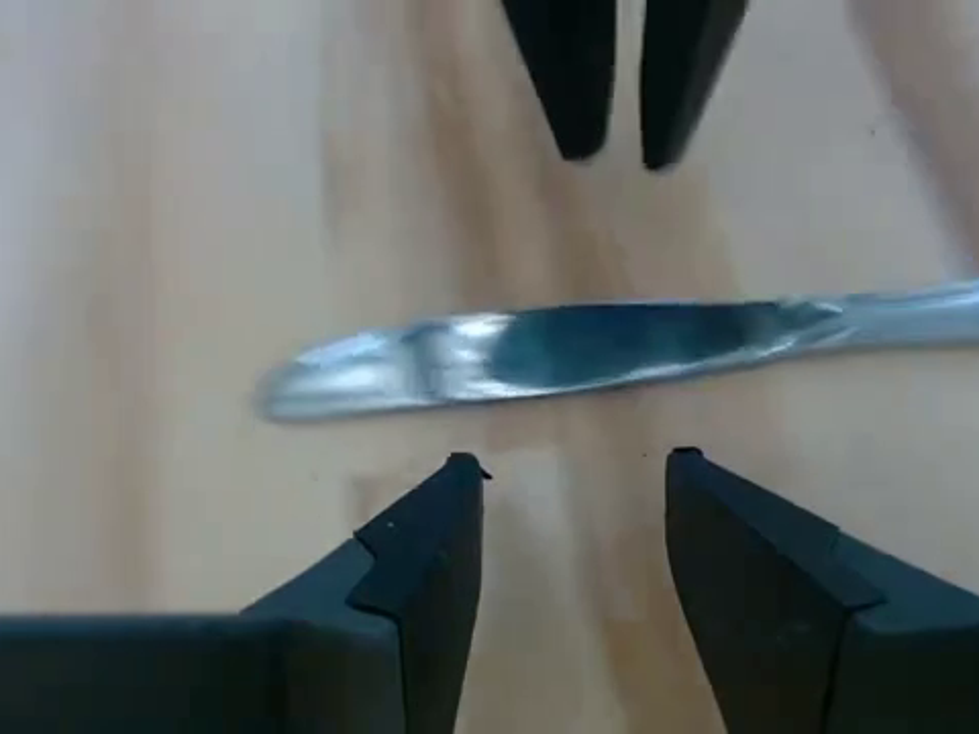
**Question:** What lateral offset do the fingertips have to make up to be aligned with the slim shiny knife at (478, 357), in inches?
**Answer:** left: 0.8

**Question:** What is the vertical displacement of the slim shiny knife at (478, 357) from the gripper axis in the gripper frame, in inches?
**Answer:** up: 0.4

